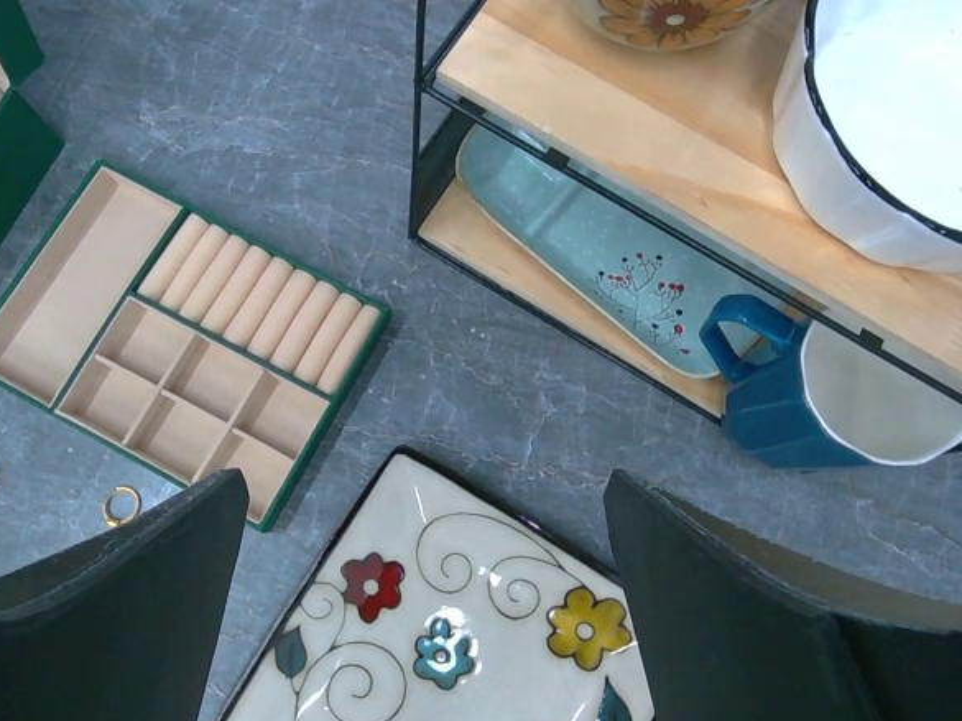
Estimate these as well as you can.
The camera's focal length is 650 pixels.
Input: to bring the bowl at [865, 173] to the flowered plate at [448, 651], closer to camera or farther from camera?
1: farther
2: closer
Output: 1: farther
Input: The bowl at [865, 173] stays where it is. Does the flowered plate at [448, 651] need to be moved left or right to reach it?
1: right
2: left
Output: 1: right
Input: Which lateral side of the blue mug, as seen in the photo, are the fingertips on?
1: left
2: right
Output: 1: left
